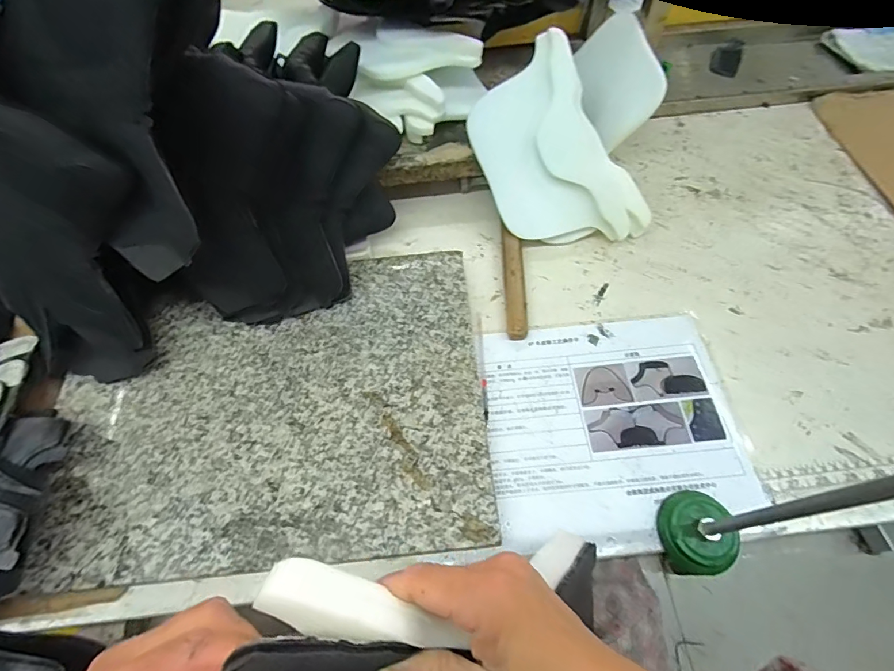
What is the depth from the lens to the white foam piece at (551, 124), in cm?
49.1
